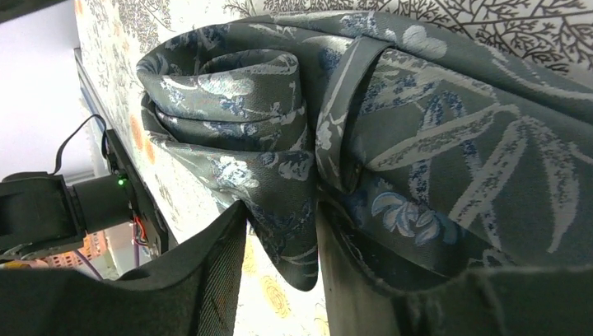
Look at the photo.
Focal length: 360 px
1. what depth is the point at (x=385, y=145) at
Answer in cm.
9.8 centimeters.
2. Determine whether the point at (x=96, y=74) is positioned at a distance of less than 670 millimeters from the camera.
Yep.
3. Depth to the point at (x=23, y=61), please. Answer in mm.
538 millimeters.
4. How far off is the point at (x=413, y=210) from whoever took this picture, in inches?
3.9 inches.
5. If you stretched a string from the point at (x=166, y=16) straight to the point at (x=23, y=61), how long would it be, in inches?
18.2 inches.
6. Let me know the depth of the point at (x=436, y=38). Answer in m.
0.084 meters.
